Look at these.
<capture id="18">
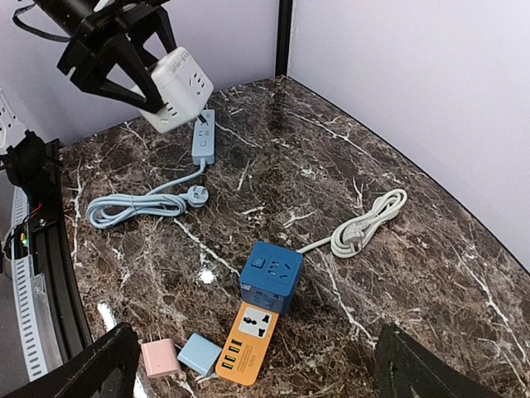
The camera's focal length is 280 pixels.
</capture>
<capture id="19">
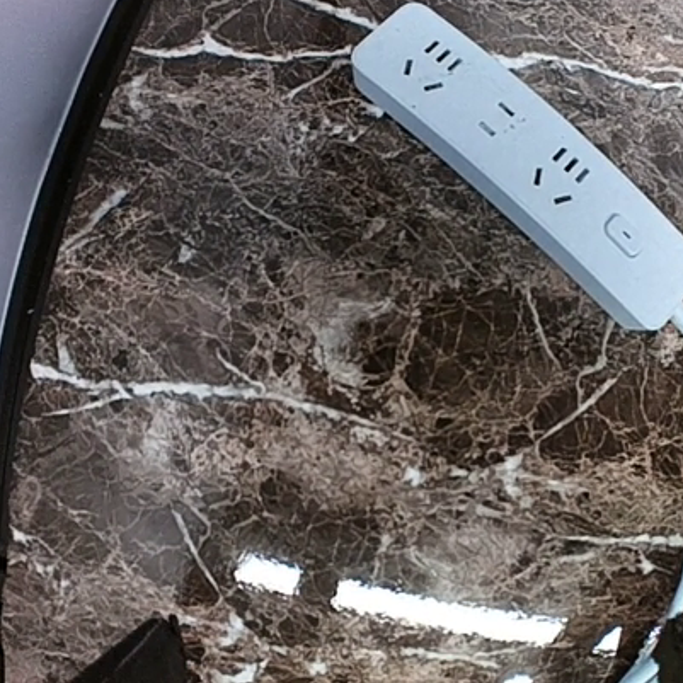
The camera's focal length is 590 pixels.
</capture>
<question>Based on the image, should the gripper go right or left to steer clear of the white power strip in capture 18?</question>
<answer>Right</answer>
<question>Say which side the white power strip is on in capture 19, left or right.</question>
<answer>Right</answer>
